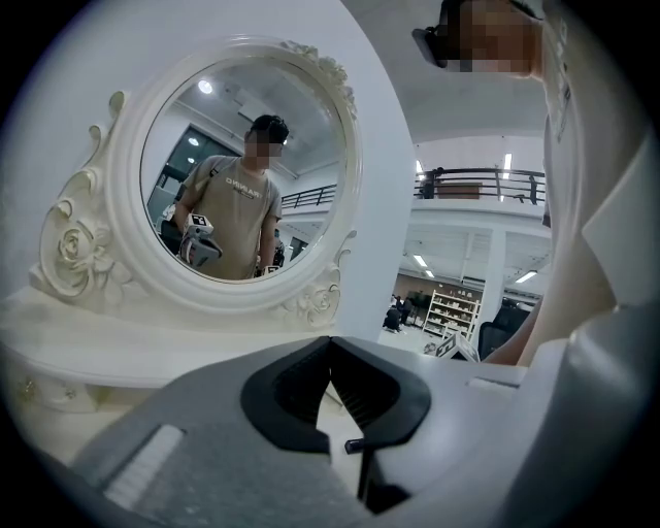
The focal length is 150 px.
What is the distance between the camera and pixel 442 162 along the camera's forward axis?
10.675 feet

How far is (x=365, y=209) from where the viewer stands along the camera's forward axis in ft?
1.725

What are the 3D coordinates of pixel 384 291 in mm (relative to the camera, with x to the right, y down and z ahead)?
(296, 162, 810)

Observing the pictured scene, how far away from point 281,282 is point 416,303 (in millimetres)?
6583

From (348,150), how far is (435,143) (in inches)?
199.76

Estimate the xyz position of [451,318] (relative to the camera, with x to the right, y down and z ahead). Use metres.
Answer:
(4.738, 2.212, 4.967)

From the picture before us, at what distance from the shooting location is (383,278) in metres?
0.766

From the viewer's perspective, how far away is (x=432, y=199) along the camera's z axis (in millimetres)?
2643

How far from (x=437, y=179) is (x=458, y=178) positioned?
46.9cm

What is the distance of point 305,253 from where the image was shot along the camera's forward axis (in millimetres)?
386

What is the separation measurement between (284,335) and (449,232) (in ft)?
11.988

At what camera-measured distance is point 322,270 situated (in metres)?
0.403

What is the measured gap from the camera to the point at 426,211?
273.1 cm

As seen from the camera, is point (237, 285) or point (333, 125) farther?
point (333, 125)

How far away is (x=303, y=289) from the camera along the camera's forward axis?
1.265 feet

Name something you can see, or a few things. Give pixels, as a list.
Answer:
- oval mirror [241,175]

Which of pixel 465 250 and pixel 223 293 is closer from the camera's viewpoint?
pixel 223 293

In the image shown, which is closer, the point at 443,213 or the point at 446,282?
the point at 443,213
